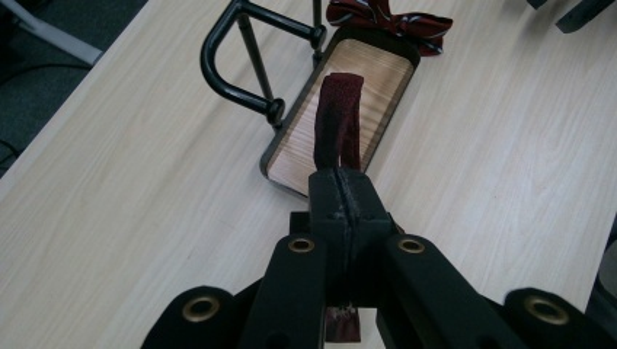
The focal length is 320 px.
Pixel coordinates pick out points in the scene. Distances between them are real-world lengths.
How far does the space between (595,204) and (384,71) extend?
245 millimetres

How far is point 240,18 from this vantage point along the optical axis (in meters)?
0.178

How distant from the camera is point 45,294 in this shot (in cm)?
32.6

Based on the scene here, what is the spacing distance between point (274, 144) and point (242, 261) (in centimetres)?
12.2

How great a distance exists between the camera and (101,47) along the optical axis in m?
1.272

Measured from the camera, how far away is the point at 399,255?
72mm

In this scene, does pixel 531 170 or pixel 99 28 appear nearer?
pixel 531 170

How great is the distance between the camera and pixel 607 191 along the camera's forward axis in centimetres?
30.4

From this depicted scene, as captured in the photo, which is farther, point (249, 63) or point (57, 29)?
point (57, 29)

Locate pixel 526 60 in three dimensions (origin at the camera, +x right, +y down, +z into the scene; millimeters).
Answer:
(246, -130, 355)

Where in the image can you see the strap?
[335, 119]

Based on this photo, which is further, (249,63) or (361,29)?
(249,63)

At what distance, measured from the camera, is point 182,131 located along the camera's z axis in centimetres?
36.8

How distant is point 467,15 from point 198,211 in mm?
391

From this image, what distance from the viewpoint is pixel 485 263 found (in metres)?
0.295

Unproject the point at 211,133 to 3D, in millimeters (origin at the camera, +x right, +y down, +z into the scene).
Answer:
(-112, -48, 363)

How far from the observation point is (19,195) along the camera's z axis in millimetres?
365

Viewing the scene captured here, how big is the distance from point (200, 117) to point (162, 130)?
4.7 centimetres
